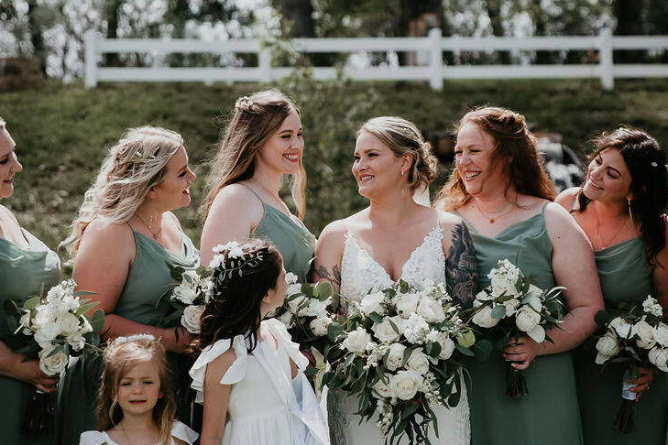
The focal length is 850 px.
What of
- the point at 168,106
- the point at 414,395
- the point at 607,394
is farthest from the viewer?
the point at 168,106

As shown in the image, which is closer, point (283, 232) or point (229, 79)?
point (283, 232)

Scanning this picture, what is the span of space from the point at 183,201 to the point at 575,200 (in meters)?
2.43

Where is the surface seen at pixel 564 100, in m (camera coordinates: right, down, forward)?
(4.48, -2.37, 16.61)

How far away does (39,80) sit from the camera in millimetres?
16312

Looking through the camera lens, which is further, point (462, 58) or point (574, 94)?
point (462, 58)

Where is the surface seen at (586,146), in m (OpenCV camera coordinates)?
(4.22, -1.26, 14.31)

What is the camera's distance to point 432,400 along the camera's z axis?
413 cm

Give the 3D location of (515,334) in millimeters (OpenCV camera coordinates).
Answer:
(935, 579, 4411)

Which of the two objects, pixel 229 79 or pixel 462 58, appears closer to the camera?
pixel 229 79

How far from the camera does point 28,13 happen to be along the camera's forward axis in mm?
24928

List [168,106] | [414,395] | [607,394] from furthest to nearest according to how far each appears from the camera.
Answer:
[168,106], [607,394], [414,395]

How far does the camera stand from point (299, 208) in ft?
17.1

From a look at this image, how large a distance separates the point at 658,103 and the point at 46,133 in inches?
446

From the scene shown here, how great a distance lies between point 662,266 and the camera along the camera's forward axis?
198 inches

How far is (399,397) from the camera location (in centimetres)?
410

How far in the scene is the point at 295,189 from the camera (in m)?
5.43

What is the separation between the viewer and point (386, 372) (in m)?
4.17

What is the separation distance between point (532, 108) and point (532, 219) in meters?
12.0

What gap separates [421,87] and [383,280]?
12945 millimetres

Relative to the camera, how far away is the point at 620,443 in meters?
4.90

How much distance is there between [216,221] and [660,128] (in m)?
12.7

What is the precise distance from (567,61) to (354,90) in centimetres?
1811
